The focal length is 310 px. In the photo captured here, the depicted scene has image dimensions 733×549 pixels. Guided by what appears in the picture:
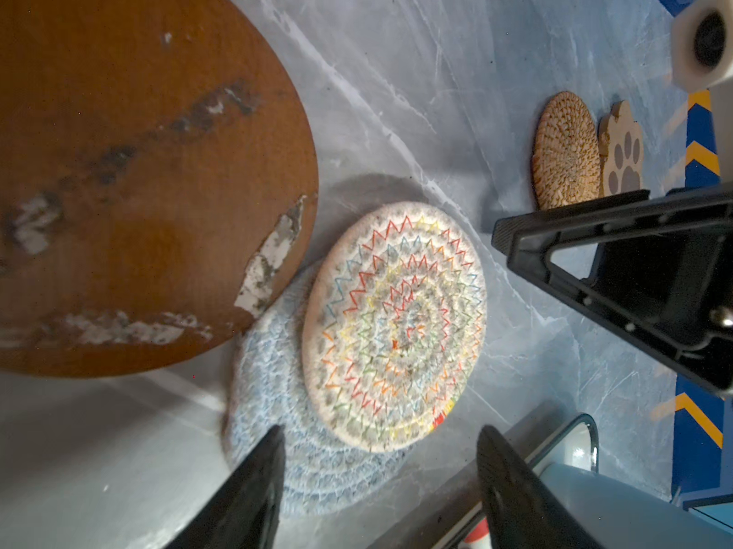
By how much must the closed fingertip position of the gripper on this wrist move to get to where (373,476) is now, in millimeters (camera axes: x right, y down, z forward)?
(-1, 43, 57)

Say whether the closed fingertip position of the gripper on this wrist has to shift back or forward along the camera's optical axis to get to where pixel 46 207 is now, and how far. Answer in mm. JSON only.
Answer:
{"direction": "back", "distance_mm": 17}

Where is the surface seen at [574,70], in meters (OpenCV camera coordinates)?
(0.168, -0.154, 0.237)

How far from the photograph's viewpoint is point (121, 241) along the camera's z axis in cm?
8.6

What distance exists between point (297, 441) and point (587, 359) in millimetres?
288

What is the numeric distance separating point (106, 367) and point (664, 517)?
0.960 feet

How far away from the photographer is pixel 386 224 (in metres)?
0.127

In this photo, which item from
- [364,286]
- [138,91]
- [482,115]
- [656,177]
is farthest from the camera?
[656,177]

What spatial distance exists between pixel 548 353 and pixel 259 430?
224 millimetres

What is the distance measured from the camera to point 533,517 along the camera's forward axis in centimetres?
6.1

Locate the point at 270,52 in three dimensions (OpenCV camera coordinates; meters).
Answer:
(-0.032, -0.069, 0.103)

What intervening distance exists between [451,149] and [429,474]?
170 millimetres

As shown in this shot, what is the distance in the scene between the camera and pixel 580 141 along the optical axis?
239mm

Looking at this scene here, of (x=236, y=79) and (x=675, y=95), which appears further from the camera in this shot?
(x=675, y=95)

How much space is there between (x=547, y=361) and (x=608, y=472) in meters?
0.215

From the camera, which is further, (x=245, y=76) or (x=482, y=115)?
(x=482, y=115)

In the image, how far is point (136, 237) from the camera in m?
0.087

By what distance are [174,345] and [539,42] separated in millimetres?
271

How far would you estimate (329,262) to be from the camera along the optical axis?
11.6cm

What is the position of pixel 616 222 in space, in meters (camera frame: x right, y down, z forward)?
(0.092, -0.018, 0.108)

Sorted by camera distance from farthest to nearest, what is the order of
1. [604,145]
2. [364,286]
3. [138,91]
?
[604,145] > [364,286] > [138,91]

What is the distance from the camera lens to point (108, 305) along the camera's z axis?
0.085 m

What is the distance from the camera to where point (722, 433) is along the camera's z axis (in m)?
0.509

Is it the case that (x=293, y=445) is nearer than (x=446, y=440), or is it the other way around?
(x=293, y=445)

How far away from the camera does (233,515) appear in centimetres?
6.6

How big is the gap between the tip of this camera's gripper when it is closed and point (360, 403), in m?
0.033

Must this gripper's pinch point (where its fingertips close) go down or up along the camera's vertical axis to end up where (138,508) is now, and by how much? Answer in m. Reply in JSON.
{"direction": "down", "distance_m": 0.020}
